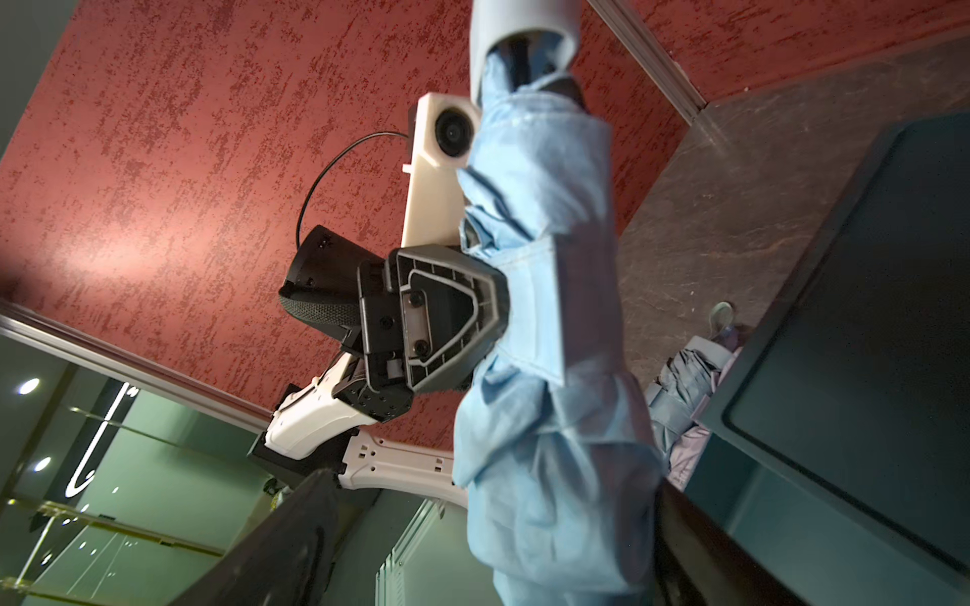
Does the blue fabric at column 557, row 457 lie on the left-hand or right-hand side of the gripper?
My answer: right.
